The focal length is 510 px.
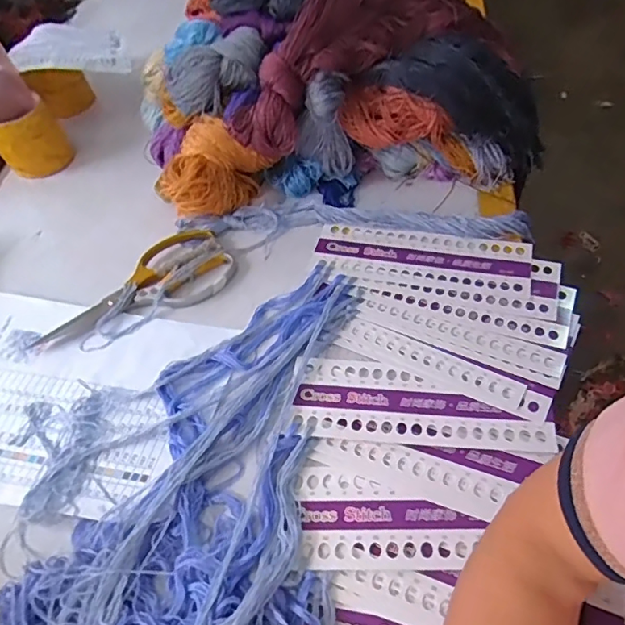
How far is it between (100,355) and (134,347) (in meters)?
0.033

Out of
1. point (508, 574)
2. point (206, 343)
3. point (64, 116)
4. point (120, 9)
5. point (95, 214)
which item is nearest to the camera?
point (508, 574)

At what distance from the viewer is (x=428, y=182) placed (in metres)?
0.657

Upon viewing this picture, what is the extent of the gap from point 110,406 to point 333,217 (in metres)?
0.317

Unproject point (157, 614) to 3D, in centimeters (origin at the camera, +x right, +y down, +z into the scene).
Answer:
(-10.9, 21.8, 37.1)

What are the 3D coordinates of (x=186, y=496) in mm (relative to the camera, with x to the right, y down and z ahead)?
(-101, 153, 429)

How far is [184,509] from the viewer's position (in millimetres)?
422

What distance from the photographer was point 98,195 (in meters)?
0.715

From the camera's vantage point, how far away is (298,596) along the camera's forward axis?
1.217 ft

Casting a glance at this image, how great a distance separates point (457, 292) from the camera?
53.4 centimetres

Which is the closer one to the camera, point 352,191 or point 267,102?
point 267,102

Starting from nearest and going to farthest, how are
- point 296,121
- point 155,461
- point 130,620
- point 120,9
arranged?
point 130,620, point 155,461, point 296,121, point 120,9

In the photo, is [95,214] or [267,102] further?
[95,214]

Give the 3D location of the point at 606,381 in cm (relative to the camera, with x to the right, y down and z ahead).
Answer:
(72.5, 16.9, 117.4)

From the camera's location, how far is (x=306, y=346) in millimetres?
515

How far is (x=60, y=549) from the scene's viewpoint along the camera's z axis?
0.430 meters

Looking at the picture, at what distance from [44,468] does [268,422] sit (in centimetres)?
20.0

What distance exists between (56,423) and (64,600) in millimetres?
171

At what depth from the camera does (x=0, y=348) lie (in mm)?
574

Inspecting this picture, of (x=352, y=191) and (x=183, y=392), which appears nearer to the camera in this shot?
(x=183, y=392)

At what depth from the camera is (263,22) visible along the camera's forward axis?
0.597m

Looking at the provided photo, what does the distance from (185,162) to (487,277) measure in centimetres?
37.1

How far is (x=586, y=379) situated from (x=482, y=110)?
849 mm
